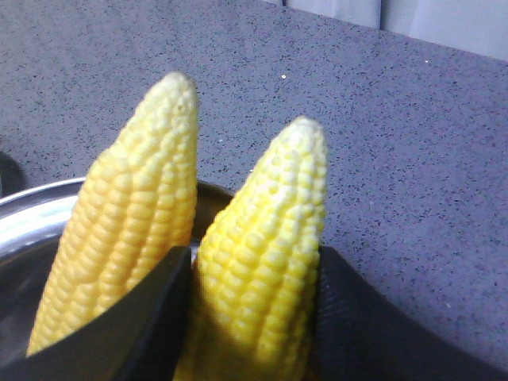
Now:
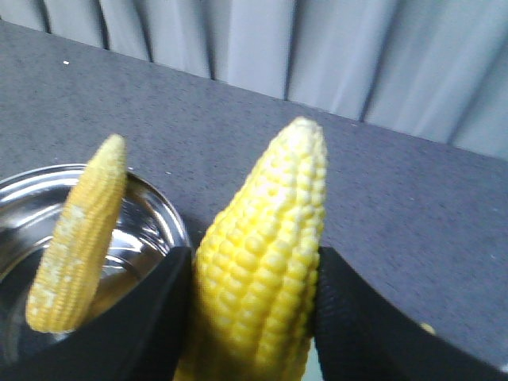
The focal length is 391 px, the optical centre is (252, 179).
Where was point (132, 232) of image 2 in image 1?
hidden
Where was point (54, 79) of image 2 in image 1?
[151, 32]
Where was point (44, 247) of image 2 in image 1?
hidden
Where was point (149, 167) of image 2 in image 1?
hidden
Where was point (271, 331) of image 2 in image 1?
moved
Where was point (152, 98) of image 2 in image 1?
[284, 58]
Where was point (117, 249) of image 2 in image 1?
hidden
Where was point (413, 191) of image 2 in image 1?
out of view
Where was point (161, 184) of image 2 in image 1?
hidden
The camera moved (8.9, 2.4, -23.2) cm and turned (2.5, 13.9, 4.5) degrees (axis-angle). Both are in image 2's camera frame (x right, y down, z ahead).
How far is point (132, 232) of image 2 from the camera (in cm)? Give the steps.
In image 1: hidden, so can't triangulate
Depth ≈ 41.6 cm
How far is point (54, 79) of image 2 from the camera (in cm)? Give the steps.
In image 1: (151, 32)
Lens distortion: small
Corrected for the turn = (151, 32) rotated by (-2.5, -13.9, -4.5) degrees = (31, 50)
Parallax in y = 50 - 79 = -29 px
Pixels from centre = 50 - 179 = -129 px
Depth = (focal length · move down - pixels from centre · move ahead) / parallax = (391 · 2.4 - (-129) · (-23.2)) / (-29) = (938.4 - 2992.8) / (-29) = -2054.4 / (-29) = 70.8 cm
